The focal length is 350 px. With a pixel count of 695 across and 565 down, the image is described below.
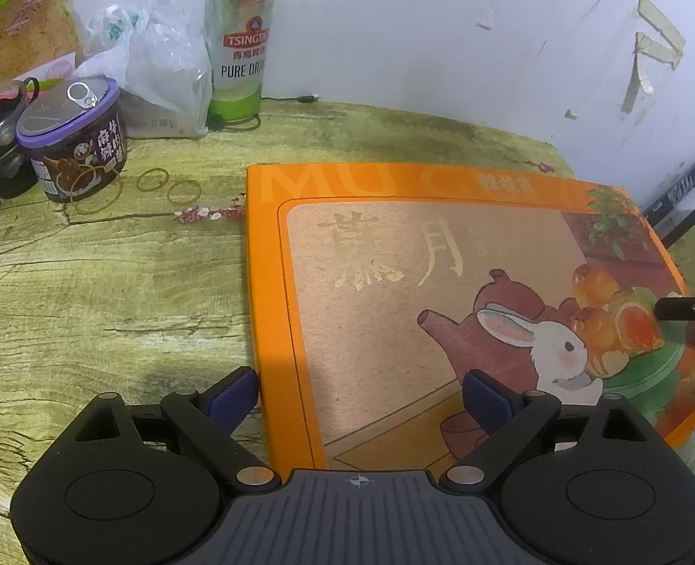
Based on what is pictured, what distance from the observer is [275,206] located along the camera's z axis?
192 millimetres

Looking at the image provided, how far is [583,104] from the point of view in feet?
1.366

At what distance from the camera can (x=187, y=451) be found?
0.074 metres

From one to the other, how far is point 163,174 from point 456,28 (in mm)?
351

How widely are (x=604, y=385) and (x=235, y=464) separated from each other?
210mm

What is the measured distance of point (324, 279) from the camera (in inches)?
6.82

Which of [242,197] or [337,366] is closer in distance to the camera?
[337,366]

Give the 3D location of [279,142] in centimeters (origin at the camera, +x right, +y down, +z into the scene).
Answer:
(-6.8, -13.9, 33.2)

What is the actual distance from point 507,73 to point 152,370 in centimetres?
50.0

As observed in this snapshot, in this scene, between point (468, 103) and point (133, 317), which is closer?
point (133, 317)

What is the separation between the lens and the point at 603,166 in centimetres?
54.3

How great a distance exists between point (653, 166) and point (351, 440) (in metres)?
0.861

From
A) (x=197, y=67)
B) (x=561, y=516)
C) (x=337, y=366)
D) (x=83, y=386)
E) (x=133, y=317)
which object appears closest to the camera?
(x=561, y=516)

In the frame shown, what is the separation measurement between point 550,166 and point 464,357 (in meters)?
0.427

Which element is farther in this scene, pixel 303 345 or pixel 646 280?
pixel 646 280

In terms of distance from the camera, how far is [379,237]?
0.624 feet

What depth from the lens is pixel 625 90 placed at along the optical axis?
0.385 metres

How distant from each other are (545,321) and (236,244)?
8.46 inches

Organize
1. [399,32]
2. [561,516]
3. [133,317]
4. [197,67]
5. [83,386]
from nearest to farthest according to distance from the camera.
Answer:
[561,516] < [83,386] < [133,317] < [197,67] < [399,32]

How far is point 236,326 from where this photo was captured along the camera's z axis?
221 mm

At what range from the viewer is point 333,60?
348 mm

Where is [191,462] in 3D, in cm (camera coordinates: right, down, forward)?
(-3.3, 3.7, 6.2)

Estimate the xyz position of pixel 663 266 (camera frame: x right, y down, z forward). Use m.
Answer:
(0.293, -0.017, 0.234)
